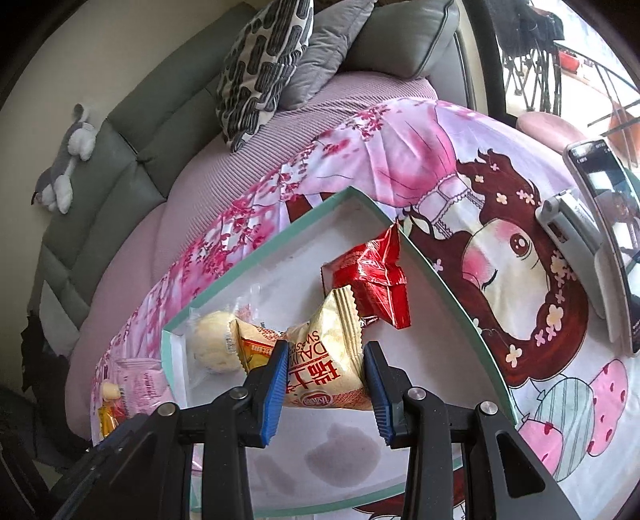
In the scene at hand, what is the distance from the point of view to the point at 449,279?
0.166m

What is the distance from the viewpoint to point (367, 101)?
1.241ft

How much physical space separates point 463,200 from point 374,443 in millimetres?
207

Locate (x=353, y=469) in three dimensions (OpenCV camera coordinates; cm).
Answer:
(2.1, 13.2, 13.6)

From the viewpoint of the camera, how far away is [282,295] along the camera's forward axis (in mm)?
233

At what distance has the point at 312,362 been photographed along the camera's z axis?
3.95 inches

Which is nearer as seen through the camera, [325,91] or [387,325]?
[387,325]

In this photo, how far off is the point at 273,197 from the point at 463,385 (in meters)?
0.310

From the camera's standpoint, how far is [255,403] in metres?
0.073

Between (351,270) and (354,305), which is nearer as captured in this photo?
(354,305)

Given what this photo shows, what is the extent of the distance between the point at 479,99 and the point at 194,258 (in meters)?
1.070

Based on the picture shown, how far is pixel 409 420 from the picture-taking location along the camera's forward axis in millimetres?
68

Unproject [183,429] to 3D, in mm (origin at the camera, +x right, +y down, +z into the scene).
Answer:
(-46, 48, 60)

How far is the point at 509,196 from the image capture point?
0.541 ft

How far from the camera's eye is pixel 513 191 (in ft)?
0.543

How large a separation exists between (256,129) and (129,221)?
73.8 centimetres

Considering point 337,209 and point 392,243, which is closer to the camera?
point 392,243

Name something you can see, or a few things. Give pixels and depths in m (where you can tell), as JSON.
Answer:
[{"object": "red foil packet", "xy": [374, 280], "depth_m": 0.142}, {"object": "clear wrapper", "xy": [214, 346]}]
